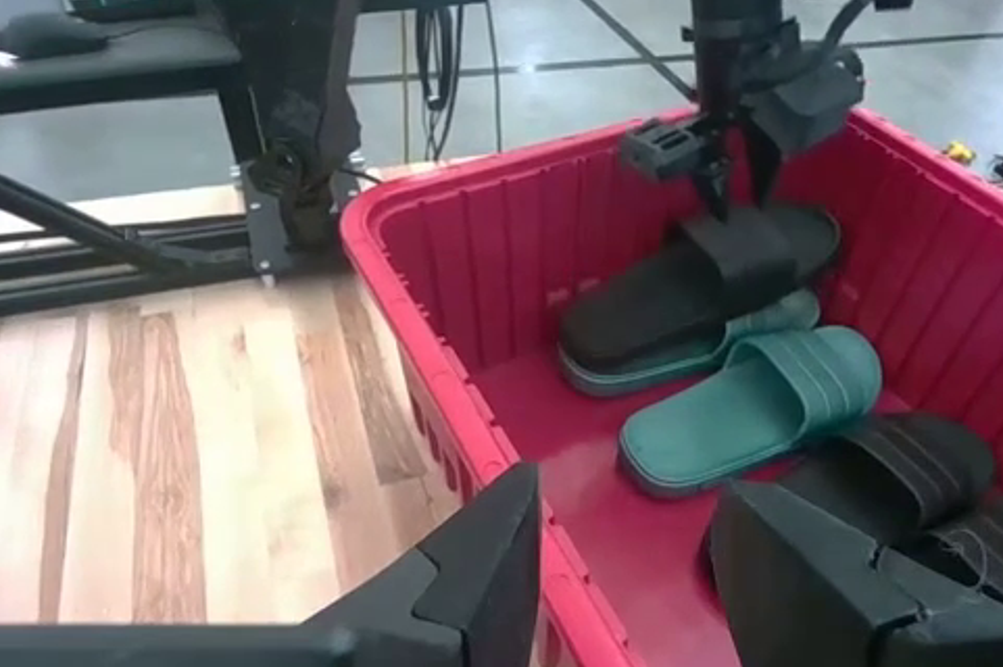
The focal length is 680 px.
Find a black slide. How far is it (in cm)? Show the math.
Pixel: (728, 269)
Edges: (563, 345), (826, 213)
Size in the image = √((826 - 563)² + (345 - 213)²) = 294 px
Real size ≈ 25.9 cm
Distance from the camera = focal length × real size / size in the image = 680 × 25.9 / 294 = 59.9 cm
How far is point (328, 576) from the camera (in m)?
0.48
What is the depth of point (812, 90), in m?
0.42
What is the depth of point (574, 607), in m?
0.28
